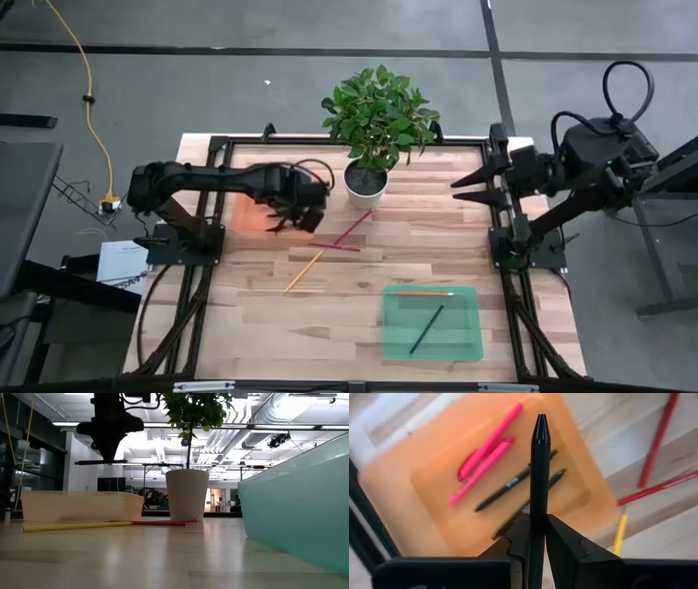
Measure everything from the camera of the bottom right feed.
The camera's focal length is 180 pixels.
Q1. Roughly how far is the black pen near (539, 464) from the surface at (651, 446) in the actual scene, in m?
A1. Best guess: 0.203m.

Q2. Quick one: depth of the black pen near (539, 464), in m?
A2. 0.091m, roughly.

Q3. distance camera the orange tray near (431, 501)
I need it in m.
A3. Somewhere near 0.268m.

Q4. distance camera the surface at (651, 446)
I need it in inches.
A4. 8.6in or so.

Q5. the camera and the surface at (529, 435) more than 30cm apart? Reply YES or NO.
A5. NO

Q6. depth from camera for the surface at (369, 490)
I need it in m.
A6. About 0.276m from the camera.

